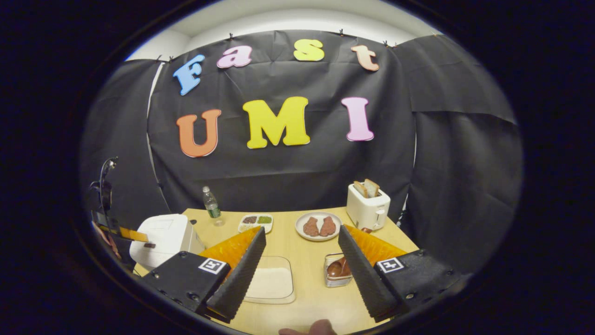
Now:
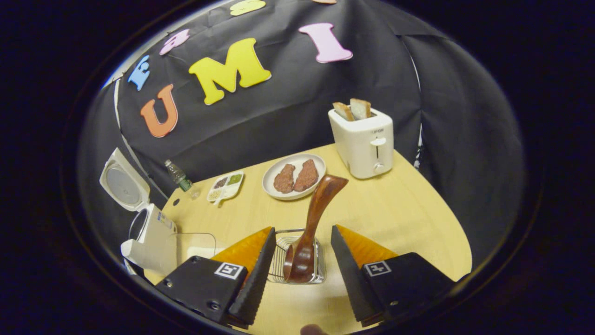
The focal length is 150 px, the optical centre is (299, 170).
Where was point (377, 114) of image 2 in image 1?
[382, 194]
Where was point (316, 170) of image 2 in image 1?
[335, 224]
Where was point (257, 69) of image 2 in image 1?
[301, 132]
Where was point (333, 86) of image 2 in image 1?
[352, 160]
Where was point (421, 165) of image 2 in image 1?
[402, 224]
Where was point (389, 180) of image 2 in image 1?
[381, 233]
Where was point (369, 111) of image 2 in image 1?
[377, 191]
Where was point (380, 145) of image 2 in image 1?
[380, 214]
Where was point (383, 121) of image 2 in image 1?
[385, 200]
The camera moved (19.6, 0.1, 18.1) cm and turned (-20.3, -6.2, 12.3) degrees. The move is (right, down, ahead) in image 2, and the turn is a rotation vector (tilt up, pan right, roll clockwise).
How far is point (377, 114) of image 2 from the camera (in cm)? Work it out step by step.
Match in image 1: (382, 194)
Lens distortion: too large to triangulate
Depth ≈ 30.9 cm
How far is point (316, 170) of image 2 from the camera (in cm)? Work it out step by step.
Match in image 1: (335, 224)
Lens distortion: too large to triangulate
Depth ≈ 44.3 cm
